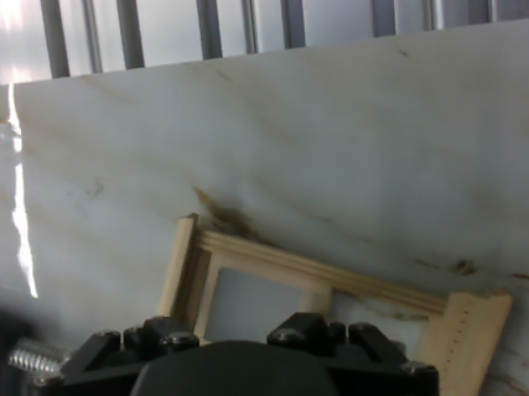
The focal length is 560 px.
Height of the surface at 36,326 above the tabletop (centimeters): 0
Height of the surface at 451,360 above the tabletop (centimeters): 2
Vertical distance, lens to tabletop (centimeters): 26
